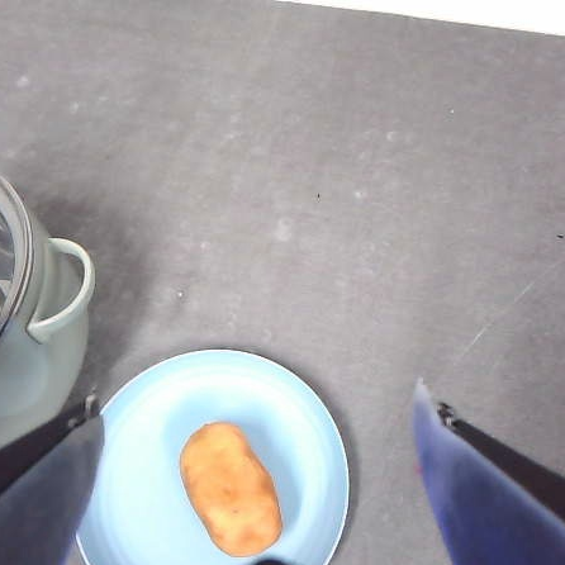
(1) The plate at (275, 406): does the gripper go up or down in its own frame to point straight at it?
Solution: down
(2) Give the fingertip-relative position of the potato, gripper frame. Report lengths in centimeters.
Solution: left by 2.0 / down by 18.0 / forward by 19.4
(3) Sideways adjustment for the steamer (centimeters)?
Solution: left by 14.9
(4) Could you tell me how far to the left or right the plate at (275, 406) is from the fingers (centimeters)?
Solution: right by 1.2
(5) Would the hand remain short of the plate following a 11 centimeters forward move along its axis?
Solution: yes
